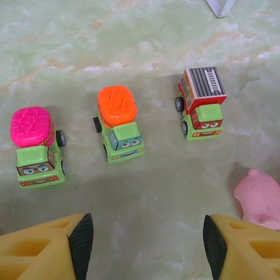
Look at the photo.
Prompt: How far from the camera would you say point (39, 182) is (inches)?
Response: 6.2 inches or so.

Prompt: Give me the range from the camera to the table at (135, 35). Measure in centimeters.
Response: Depth: 23.3 centimeters.

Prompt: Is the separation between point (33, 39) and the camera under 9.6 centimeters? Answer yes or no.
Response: No.

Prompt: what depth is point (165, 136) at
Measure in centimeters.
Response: 19.1 centimeters or so.

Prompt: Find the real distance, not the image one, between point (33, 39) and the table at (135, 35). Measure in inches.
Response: It's about 3.9 inches.

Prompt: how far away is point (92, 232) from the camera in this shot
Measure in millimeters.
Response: Its depth is about 95 millimeters.

